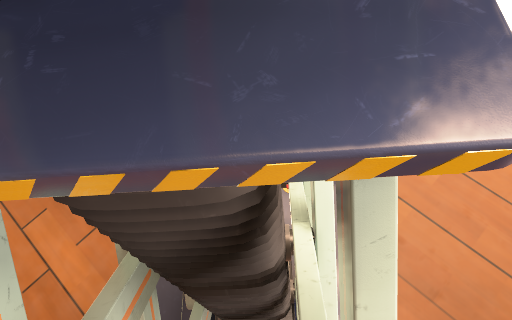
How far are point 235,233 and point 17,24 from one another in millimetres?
182

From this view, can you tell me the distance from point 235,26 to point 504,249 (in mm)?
1109

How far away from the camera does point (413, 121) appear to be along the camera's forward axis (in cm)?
9.4

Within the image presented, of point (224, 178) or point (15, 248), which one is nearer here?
point (224, 178)

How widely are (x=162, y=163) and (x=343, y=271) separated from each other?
15.6cm

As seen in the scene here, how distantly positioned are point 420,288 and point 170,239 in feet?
2.860

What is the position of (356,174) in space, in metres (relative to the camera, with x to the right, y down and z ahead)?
(0.026, 0.004, 0.099)

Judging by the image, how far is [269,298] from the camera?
1.659 feet

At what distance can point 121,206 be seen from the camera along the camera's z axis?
21.8 cm

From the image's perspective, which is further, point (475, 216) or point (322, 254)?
point (475, 216)

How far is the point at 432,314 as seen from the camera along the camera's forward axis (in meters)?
0.922

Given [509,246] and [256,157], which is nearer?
[256,157]

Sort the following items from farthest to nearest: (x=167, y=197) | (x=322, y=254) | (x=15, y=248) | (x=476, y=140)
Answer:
(x=15, y=248), (x=322, y=254), (x=167, y=197), (x=476, y=140)

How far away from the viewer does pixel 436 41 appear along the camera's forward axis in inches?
4.16

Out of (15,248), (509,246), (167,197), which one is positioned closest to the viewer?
(167,197)

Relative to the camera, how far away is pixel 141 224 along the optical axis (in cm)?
25.2

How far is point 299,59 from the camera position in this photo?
10.7cm

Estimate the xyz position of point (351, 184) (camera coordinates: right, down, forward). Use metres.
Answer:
(0.044, 0.011, 0.176)

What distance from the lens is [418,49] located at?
10.5 centimetres

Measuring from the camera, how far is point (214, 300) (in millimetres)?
492

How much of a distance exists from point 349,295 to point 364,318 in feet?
0.045

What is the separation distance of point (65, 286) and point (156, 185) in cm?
111.6

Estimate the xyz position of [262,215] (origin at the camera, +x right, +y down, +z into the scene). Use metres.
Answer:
(0.005, 0.039, 0.269)
